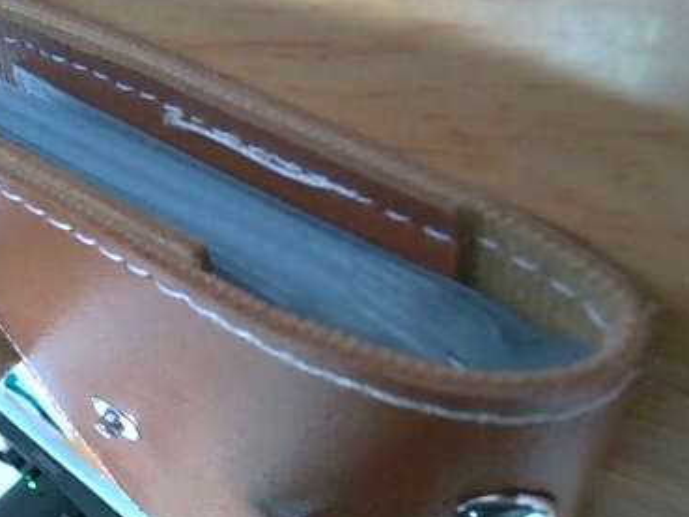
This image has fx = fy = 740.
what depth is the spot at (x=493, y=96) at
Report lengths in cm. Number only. 3.9
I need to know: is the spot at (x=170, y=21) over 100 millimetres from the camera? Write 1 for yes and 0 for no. 0
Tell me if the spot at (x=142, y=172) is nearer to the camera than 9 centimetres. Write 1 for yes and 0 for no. 1
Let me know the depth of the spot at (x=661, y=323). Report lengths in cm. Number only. 4.3
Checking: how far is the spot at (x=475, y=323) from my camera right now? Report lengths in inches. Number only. 1.8
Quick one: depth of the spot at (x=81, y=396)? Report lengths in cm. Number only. 9.4
